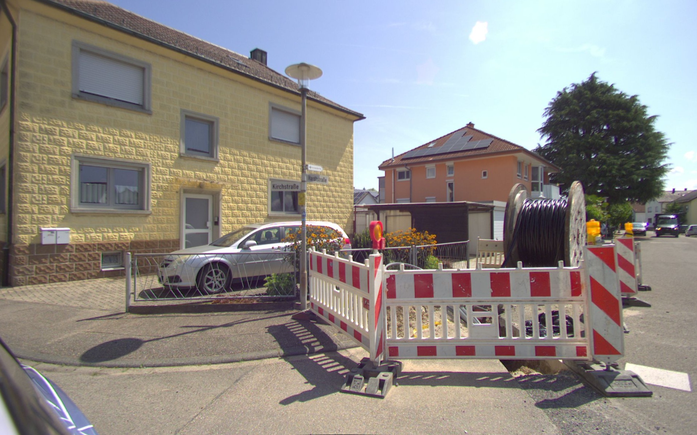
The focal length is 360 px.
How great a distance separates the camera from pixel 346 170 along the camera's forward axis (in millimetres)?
17321

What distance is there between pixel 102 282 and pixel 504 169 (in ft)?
88.3

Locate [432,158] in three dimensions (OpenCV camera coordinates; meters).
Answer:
(7.76, -4.88, 31.48)

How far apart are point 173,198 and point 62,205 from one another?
9.01 feet

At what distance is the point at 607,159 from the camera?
127ft

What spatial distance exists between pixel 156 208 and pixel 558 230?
10652 mm

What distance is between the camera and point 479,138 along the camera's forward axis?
31879 mm

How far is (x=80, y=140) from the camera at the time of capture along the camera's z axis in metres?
9.38

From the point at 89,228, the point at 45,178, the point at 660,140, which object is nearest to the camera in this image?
the point at 45,178

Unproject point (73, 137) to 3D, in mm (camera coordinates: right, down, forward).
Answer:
(-6901, -1970, 9272)

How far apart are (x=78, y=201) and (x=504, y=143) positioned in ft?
91.0

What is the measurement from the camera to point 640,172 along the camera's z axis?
1437 inches

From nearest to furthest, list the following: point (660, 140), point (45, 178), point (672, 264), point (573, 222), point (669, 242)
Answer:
point (573, 222), point (45, 178), point (672, 264), point (669, 242), point (660, 140)

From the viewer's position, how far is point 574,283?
31.0 ft

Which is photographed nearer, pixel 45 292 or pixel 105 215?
pixel 45 292

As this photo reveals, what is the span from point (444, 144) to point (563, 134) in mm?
19358

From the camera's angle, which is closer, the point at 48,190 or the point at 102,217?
the point at 48,190

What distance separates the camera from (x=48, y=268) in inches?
347

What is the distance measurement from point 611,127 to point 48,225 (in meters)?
50.2

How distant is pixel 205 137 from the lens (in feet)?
44.2

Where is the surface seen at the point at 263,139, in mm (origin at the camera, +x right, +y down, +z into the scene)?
(-3023, -2831, 13662)

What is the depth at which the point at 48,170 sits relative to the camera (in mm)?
8859

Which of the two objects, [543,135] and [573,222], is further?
[543,135]
